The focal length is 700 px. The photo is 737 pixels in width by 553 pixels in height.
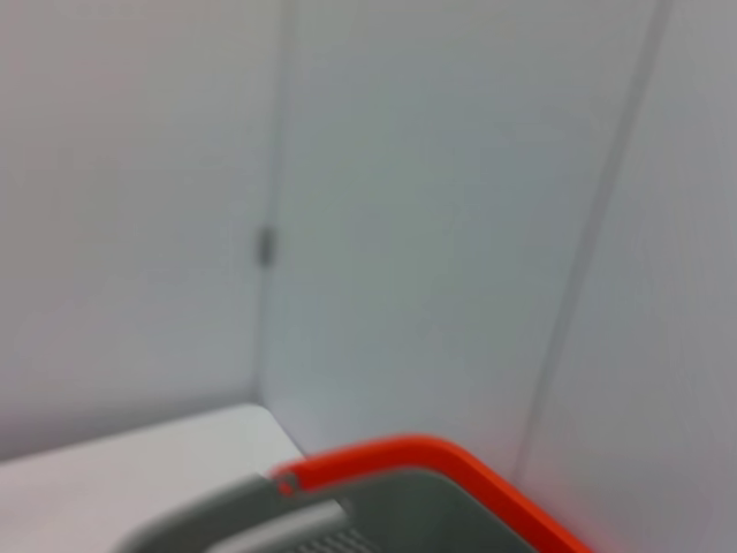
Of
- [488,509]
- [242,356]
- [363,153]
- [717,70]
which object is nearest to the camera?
[717,70]

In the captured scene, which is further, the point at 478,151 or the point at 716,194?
the point at 478,151

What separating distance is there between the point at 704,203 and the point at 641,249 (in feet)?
0.144

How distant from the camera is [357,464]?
19.29 inches

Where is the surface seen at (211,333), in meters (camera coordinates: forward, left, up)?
(0.780, 0.183, -0.060)

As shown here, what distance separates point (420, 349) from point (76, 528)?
34.1 cm

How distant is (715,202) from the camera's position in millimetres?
355

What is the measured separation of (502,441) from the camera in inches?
19.73

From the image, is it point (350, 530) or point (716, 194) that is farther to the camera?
point (350, 530)

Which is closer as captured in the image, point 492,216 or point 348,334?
point 492,216

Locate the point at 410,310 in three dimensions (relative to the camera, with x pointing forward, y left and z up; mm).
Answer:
(581, -29, -25)

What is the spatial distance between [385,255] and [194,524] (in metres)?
0.277

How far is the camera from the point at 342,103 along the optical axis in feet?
2.040

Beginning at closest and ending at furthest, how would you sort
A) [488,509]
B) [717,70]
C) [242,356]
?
[717,70] → [488,509] → [242,356]

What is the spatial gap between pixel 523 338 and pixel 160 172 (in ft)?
1.253

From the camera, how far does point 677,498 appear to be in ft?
1.252

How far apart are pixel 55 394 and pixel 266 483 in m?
0.385

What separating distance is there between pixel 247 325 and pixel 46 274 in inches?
8.57

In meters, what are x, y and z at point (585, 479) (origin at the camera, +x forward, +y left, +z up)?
(0.437, -0.130, -0.124)

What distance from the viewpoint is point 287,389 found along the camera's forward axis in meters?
0.794

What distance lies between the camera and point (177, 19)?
604 mm

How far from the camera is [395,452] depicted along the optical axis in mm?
503

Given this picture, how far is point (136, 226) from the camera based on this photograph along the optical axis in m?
0.677
